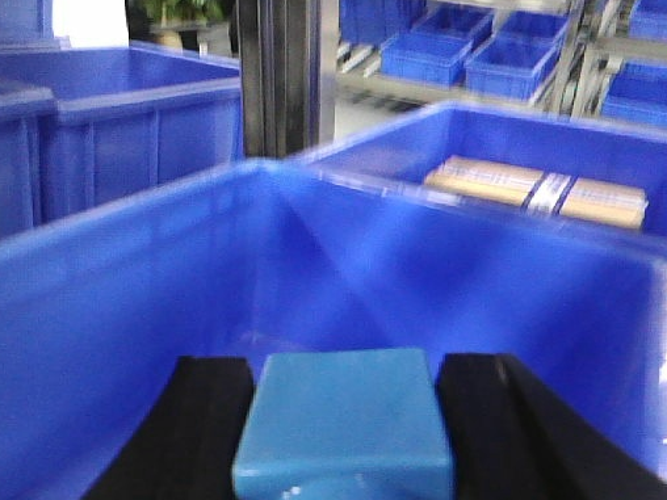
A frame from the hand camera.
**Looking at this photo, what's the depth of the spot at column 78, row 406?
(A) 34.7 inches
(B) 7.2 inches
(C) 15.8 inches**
(C) 15.8 inches

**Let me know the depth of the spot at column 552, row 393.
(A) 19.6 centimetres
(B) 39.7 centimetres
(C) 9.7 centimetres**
(C) 9.7 centimetres

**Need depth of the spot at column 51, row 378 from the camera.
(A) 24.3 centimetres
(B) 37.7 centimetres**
(B) 37.7 centimetres

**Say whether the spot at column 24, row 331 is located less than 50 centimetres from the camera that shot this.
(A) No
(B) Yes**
(B) Yes

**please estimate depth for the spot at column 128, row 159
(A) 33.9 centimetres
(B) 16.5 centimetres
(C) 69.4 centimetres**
(C) 69.4 centimetres

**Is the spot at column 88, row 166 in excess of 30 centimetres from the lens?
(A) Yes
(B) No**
(A) Yes

